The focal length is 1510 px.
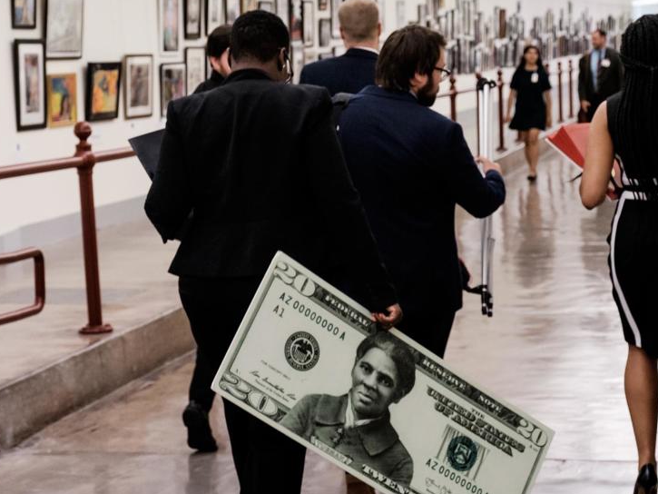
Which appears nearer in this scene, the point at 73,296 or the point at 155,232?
the point at 73,296

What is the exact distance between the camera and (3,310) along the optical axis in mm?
8024

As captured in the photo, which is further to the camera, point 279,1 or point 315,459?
point 279,1

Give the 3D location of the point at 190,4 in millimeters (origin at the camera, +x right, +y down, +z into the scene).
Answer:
(-1305, -2275, 14299)

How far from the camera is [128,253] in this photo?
34.2 feet

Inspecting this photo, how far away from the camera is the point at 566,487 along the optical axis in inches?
203

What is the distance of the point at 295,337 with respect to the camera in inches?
146

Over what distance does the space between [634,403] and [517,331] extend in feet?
11.2

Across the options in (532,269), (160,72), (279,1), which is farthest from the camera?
(279,1)

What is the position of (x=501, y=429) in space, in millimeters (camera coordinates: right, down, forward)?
(457, 482, 3970)

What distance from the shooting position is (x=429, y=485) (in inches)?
153

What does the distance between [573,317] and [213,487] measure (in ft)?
12.4

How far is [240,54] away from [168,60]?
10191 mm

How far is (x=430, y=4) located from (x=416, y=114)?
20228mm

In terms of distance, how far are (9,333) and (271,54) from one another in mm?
3947

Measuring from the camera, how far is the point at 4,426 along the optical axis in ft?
20.0

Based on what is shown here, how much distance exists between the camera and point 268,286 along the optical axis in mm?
3616

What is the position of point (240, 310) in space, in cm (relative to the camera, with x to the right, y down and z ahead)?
(-22, 16, 374)

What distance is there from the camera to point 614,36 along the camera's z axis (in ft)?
168

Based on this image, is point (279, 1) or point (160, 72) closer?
point (160, 72)

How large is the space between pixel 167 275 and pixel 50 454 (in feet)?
11.5

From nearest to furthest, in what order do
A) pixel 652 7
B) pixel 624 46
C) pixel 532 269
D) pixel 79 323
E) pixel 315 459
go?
pixel 624 46 < pixel 315 459 < pixel 79 323 < pixel 532 269 < pixel 652 7

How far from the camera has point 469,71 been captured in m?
27.7
